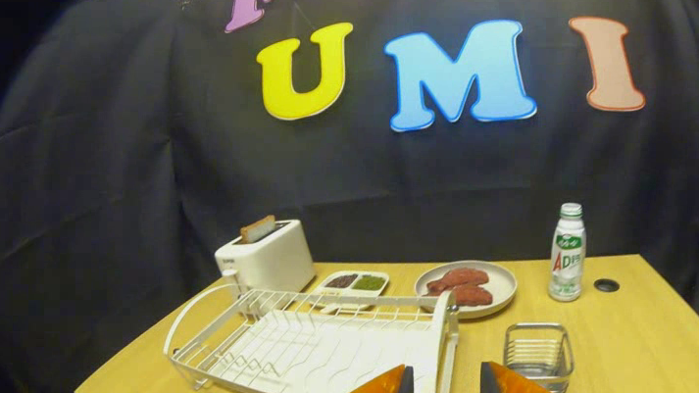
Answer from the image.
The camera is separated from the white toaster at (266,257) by 60.6 centimeters.
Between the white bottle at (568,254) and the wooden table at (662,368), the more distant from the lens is the white bottle.
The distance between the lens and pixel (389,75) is 71.4 centimeters.
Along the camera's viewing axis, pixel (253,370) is 41.3 centimeters out.
